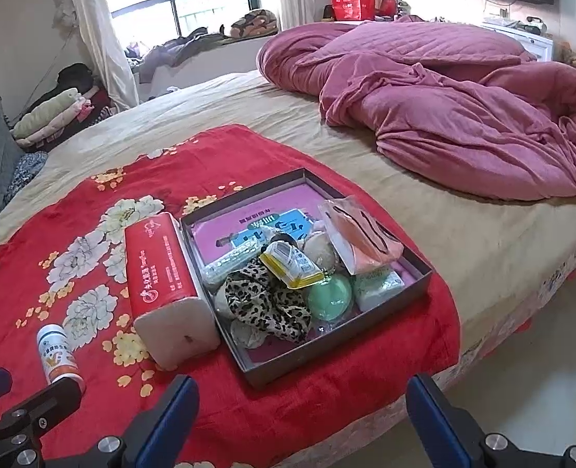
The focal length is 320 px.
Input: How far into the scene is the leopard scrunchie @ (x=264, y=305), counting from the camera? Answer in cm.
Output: 29.2
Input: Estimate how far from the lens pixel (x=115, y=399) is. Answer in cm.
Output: 27.3
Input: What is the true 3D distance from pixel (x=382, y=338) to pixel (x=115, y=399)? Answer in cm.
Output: 29.6
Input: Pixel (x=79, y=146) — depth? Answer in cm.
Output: 129.5
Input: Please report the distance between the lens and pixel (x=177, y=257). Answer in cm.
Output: 33.2
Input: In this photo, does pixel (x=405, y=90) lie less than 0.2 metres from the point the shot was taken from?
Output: no
